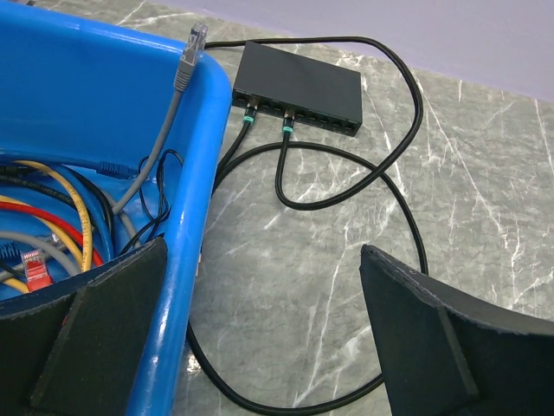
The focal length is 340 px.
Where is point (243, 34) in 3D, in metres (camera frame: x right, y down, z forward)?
(-0.046, -0.254, 0.486)

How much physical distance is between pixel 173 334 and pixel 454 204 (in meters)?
0.375

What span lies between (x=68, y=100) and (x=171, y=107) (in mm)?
87

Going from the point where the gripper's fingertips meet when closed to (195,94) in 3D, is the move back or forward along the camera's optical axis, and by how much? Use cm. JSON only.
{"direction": "forward", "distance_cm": 7.7}

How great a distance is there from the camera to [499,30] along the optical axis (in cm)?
49.4

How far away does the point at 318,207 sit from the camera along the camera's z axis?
0.324 metres

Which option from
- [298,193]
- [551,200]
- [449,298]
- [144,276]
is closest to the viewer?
[449,298]

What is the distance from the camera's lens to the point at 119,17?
1.451 feet

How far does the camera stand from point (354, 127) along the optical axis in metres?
0.414

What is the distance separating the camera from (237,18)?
49.7 cm

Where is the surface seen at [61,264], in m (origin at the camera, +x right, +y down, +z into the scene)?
(-0.158, 0.040, 0.247)

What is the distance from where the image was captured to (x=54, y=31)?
8.29 inches

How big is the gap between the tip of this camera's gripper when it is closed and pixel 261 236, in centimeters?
17.3

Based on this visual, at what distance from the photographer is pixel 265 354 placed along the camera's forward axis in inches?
10.54

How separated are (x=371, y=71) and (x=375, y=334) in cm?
47.4

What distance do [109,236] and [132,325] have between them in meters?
0.172

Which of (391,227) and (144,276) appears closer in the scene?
(144,276)

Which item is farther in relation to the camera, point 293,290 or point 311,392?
point 293,290

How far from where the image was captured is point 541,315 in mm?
348

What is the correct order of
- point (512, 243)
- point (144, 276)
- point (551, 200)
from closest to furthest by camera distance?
point (144, 276)
point (512, 243)
point (551, 200)

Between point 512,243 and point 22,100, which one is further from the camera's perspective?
point 512,243

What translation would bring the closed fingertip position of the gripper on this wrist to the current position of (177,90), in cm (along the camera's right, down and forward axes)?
(-5.8, -9.5, 6.8)

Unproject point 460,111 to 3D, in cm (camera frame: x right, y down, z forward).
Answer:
(28.1, -15.0, 51.1)

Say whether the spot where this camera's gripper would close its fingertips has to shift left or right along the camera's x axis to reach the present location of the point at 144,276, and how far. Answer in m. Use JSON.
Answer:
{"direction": "left", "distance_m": 0.043}

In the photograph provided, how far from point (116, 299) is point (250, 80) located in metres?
0.346

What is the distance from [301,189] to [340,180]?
5.1 centimetres

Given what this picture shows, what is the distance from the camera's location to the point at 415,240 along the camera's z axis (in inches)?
14.15
